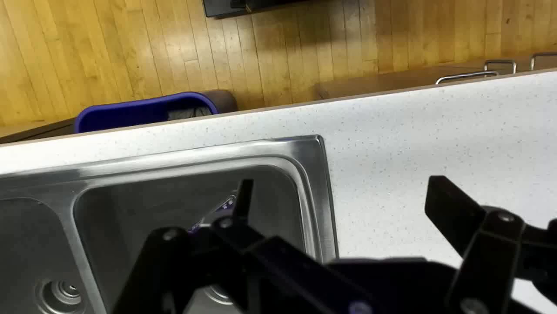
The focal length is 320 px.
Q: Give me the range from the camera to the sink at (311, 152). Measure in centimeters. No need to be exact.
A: About 45 centimeters.
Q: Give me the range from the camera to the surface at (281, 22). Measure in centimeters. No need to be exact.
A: About 124 centimeters.
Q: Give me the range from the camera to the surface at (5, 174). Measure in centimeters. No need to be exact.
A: About 48 centimeters.
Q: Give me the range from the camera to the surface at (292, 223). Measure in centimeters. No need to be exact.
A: About 58 centimeters.
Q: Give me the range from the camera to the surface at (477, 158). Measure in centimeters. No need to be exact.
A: About 45 centimeters.
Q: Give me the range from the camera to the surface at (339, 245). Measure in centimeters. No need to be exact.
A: About 50 centimeters.
